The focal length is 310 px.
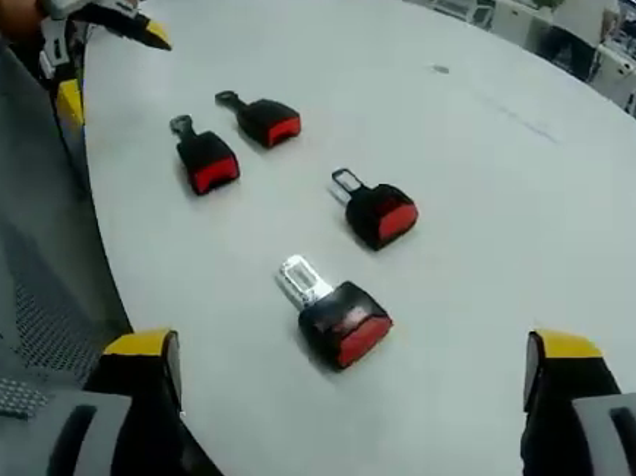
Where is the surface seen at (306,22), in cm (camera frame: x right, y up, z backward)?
(-3.9, 53.5, -64.1)

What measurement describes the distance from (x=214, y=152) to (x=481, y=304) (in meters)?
0.277

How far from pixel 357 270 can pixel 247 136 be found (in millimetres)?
218

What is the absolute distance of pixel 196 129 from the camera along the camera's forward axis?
36.1 cm

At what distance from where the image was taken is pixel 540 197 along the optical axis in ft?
1.015

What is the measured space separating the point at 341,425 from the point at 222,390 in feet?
0.263

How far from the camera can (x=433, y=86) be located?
478mm

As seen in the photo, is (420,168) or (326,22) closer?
(420,168)

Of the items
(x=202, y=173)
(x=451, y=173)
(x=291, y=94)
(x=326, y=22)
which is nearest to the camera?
(x=202, y=173)

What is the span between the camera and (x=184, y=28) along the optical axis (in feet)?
2.094

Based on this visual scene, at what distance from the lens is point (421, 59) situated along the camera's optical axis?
1.832 feet

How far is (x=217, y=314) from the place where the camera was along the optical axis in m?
0.219

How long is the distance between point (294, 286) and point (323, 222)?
6.9cm

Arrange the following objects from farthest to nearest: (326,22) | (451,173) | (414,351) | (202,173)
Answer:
(326,22), (451,173), (202,173), (414,351)

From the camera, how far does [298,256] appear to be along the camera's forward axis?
254mm

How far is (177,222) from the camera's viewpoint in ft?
0.883

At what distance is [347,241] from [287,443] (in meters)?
0.168

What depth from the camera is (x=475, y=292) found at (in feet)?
0.765

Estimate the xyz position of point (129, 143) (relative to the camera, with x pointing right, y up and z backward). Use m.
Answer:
(-0.252, 0.117, -0.342)

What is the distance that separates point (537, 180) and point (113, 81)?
0.755 m

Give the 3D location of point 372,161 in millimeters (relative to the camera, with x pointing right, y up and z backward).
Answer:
(60, 85, -332)

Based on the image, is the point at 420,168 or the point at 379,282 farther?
the point at 420,168

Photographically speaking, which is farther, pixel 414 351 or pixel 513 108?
pixel 513 108
